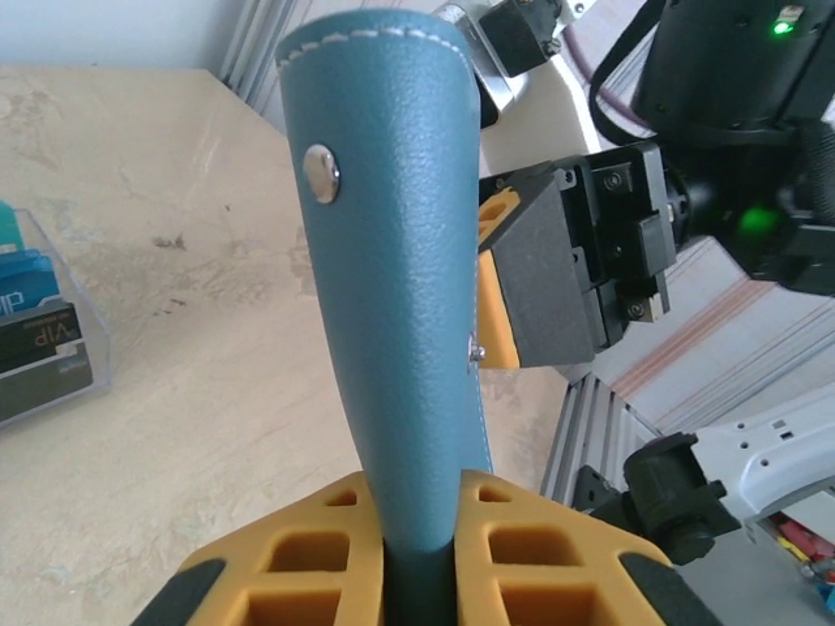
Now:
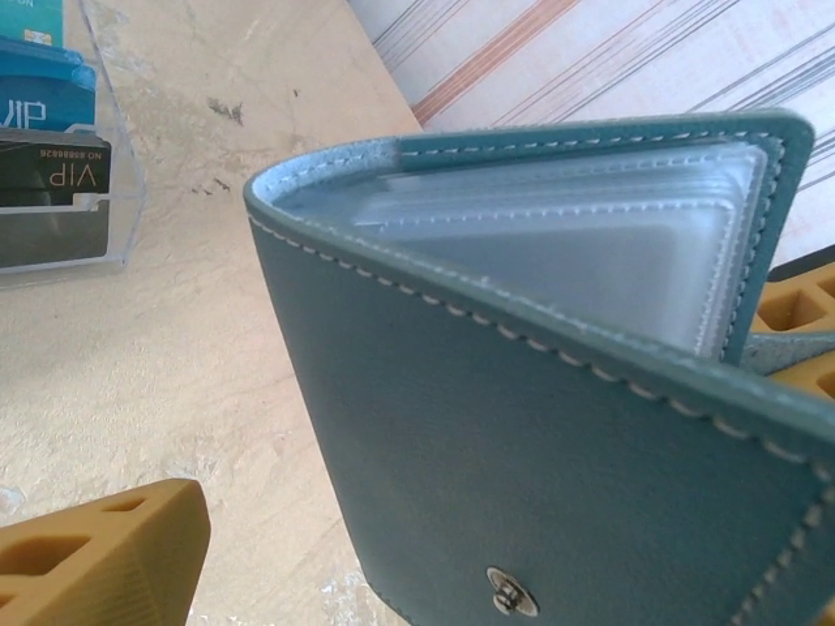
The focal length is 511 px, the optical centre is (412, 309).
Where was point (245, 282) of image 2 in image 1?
[213, 371]
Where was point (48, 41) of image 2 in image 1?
[13, 248]
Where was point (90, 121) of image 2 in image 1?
[56, 292]
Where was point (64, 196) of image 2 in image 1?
[49, 350]
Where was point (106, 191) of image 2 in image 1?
[79, 337]
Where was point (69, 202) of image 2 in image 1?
[54, 353]
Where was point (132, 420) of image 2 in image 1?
[140, 499]
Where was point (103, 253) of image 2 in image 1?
[91, 382]
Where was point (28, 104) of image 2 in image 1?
[8, 296]
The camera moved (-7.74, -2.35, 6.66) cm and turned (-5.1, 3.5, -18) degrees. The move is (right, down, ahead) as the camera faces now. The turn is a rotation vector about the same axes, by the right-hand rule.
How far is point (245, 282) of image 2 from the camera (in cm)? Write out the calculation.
Match in image 1: (213, 371)
Lens distortion: small
Corrected for the turn = (213, 371) rotated by (5.1, -3.5, 18) degrees = (174, 256)
Disparity in x = 174 − 245 = -71 px
Pixels from centre = 174 − 412 = -238 px
Depth = (focal length × move right − pixels from centre × move ahead) ÷ disparity = (511 × (-7.74) − (-238) × 6.66) ÷ (-71) = (-3955.14 − (-1585.08)) ÷ (-71) = -2370.06 ÷ (-71) = 33.4 cm
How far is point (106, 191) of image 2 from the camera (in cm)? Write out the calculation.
Match in image 1: (79, 337)
Lens distortion: small
Corrected for the turn = (79, 337) rotated by (5.1, -3.5, 18) degrees = (45, 178)
Disparity in x = 45 − 106 = -61 px
Pixels from centre = 45 − 412 = -367 px
Depth = (focal length × move right − pixels from centre × move ahead) ÷ disparity = (511 × (-7.74) − (-367) × 6.66) ÷ (-61) = (-3955.14 − (-2444.22)) ÷ (-61) = -1510.92 ÷ (-61) = 24.8 cm
